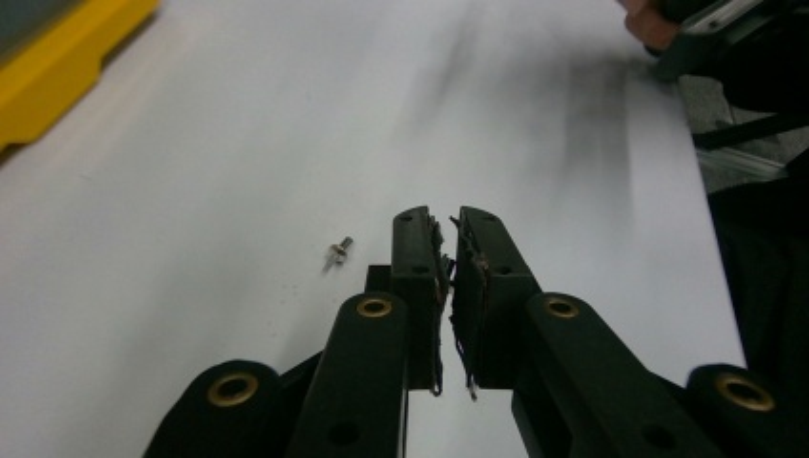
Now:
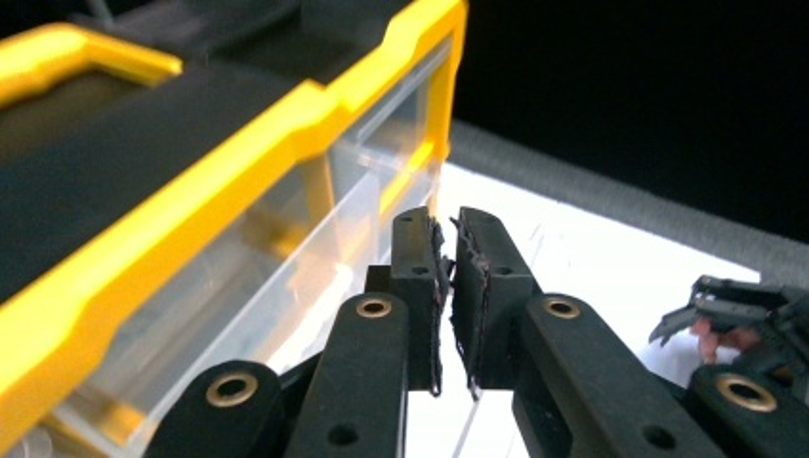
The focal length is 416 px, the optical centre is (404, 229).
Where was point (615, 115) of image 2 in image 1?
out of view
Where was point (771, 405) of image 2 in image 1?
on the gripper
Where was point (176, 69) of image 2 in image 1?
out of view
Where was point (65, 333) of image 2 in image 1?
out of view
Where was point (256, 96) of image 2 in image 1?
out of view
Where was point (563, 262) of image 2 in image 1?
out of view
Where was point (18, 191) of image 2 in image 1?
out of view
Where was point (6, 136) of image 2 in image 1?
out of view
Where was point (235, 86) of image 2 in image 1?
out of view
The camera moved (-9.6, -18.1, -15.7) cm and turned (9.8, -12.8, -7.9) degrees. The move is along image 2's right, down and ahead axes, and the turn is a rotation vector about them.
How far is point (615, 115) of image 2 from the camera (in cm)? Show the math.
In image 1: out of view, so can't triangulate
Depth ≈ 125.3 cm
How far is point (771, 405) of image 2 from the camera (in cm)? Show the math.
In image 1: it moves with the camera, so can't triangulate
Depth ≈ 5.3 cm
